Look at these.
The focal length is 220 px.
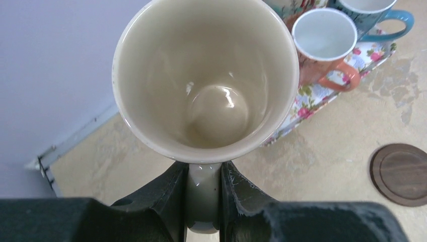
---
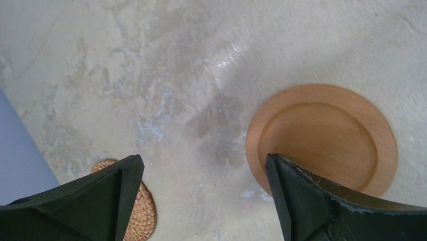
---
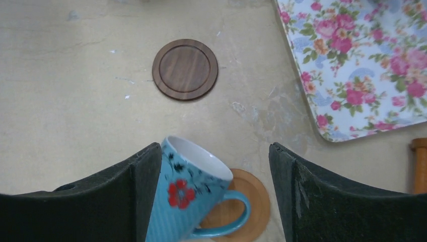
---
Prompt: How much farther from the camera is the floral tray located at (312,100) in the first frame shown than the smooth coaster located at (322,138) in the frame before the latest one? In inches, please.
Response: 8.9 inches

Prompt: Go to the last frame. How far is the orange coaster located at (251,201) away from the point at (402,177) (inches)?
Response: 8.0 inches

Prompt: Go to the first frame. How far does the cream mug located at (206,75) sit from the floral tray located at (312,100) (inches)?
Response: 10.2 inches

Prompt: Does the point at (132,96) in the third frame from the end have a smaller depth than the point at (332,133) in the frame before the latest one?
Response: yes

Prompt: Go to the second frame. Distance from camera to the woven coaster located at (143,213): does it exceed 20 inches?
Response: no

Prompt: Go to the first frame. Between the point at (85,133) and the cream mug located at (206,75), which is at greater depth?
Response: the point at (85,133)

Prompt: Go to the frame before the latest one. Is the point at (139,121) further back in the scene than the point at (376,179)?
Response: yes

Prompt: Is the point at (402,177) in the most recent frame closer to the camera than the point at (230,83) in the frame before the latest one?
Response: no

